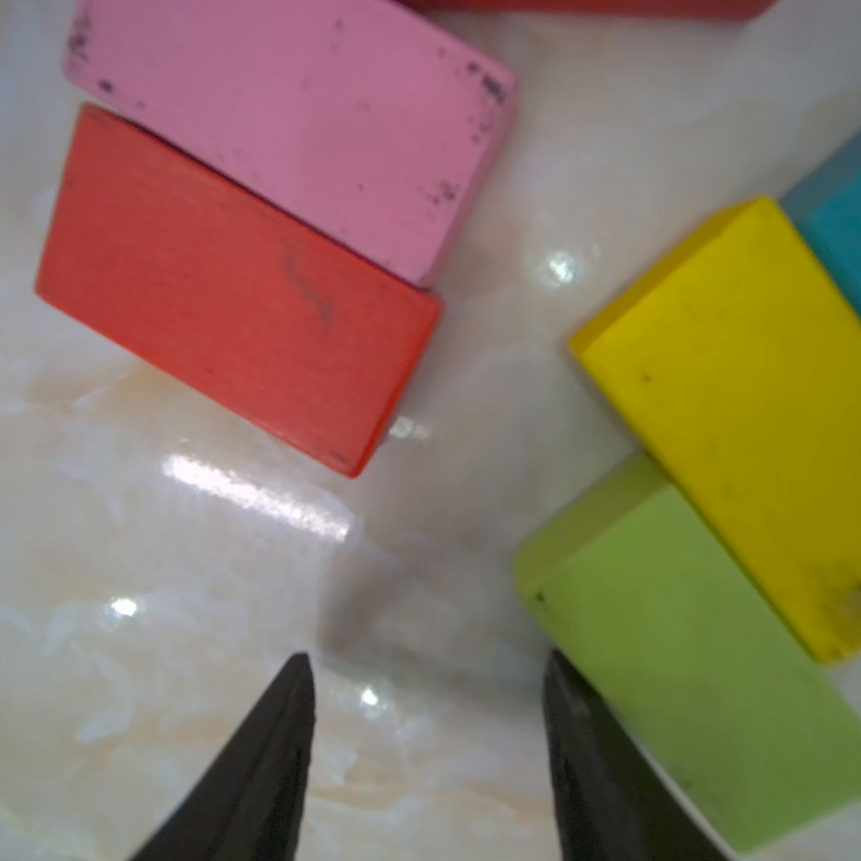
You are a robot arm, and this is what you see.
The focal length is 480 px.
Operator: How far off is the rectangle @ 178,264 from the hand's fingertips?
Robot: 3.3 in
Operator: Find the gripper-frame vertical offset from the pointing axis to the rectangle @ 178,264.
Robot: 2.9 in up
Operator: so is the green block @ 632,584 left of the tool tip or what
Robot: nope
